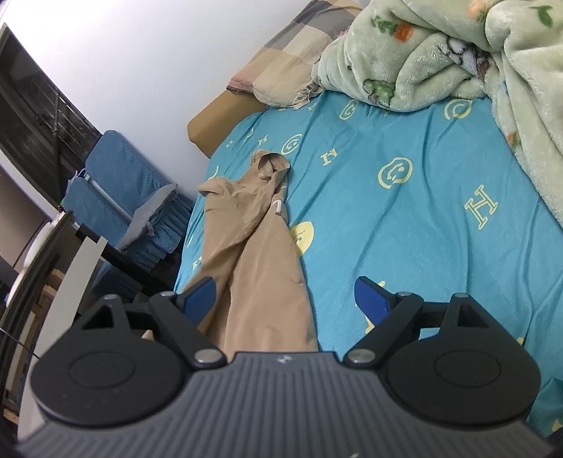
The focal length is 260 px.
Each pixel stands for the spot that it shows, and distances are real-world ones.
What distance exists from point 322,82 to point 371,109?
0.28 meters

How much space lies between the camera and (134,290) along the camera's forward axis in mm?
1318

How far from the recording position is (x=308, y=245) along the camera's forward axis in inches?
15.50

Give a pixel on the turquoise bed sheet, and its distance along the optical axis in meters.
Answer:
(387,229), 0.331 meters

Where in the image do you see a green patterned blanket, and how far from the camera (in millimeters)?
(440, 53), 331 millimeters

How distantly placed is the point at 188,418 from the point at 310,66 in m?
1.04

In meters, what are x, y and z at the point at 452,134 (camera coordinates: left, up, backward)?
(-0.273, 0.139, -0.353)

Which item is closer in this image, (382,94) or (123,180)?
(382,94)

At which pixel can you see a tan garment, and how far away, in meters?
(257, 254), 0.429 meters

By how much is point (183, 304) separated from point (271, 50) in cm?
111.7

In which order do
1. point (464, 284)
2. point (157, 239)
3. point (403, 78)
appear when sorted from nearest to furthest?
point (464, 284), point (403, 78), point (157, 239)

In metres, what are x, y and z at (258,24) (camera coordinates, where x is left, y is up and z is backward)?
(0.135, 0.920, -0.988)

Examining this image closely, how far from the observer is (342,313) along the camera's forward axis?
285 mm

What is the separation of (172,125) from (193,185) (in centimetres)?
38.8

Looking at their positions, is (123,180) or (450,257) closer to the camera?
(450,257)

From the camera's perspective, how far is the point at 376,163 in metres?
0.44

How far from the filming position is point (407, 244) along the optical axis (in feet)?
0.97

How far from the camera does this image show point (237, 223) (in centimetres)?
51.9

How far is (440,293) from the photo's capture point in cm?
23.1

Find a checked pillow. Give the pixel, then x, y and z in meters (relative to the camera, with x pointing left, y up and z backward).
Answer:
(289, 60), at (-0.010, 0.614, -0.889)

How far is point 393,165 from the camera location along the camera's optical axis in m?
0.41
